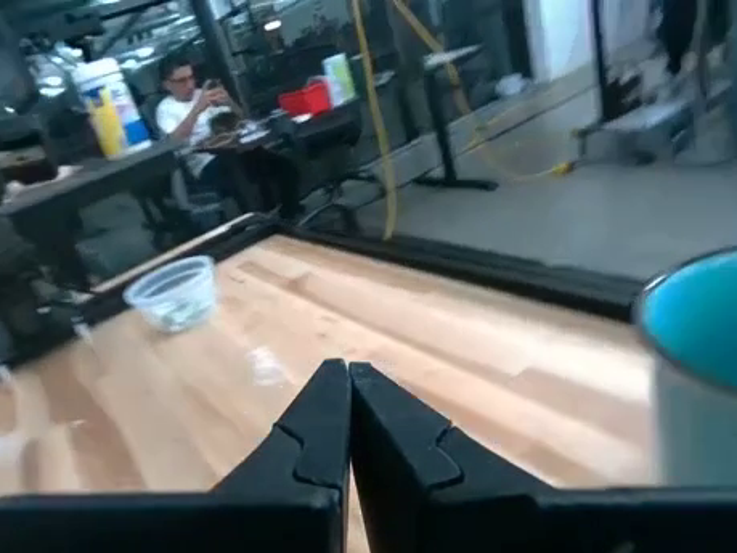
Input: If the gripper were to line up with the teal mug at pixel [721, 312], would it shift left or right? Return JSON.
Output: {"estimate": "right"}
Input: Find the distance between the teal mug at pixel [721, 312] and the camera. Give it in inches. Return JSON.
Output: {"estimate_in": 8.5}
